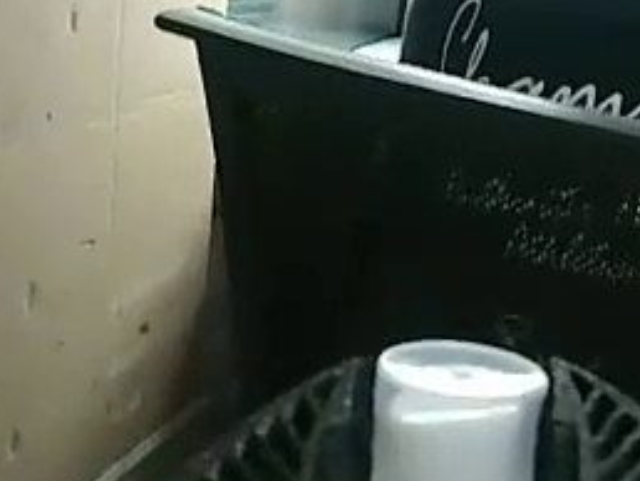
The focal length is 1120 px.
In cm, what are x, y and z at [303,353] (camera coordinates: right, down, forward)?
(-0.8, 5.8, 58.5)

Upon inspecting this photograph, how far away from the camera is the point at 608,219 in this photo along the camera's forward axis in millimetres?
494

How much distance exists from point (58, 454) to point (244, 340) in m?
0.758

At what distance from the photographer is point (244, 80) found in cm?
54.3

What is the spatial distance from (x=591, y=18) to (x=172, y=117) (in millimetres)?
740

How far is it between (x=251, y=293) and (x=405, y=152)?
0.121m

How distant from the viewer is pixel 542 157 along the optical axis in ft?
1.627

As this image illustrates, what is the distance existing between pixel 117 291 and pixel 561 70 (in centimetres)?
75.3

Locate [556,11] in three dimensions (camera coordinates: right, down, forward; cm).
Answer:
(15.3, -14.9, 71.6)

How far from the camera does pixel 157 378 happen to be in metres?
1.475

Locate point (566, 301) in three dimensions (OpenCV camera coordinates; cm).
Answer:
(11.5, 2.9, 52.0)

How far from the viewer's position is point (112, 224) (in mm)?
1299

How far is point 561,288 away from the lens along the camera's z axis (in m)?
0.519

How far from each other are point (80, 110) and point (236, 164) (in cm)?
67.1

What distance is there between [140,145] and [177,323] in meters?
0.280

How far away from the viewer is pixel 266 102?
540mm

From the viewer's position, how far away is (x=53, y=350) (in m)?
1.246

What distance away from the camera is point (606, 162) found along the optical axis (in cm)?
48.4
